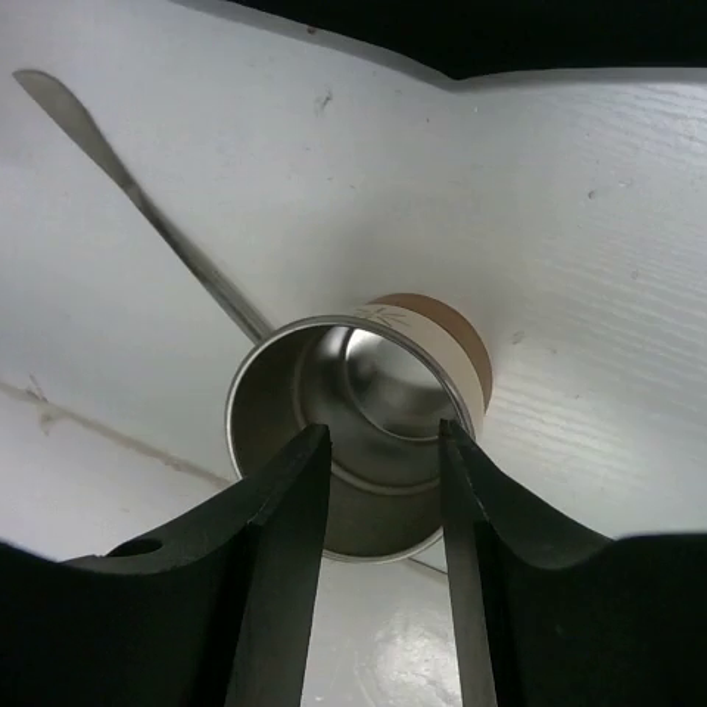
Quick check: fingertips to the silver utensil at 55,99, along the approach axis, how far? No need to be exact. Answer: I'd say 17 centimeters.
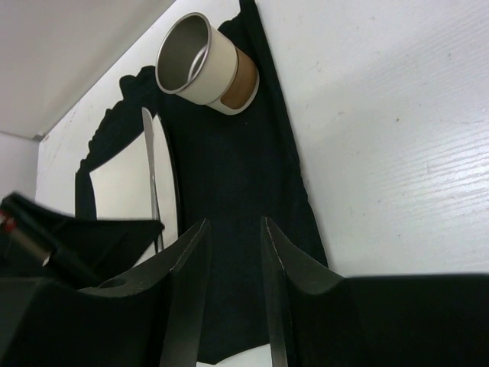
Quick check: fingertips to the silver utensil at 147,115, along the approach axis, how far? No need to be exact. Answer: I'd say 25 centimeters.
